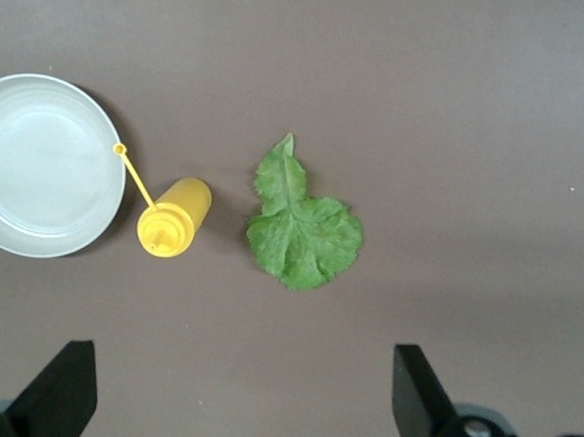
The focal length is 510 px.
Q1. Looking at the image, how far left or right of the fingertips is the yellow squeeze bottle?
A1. Left: 0.078 m

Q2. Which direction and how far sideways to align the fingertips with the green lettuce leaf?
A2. Right: 0.041 m

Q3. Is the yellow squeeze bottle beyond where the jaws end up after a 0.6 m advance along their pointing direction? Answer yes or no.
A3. No

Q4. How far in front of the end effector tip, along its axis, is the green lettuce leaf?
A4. 0.379 m

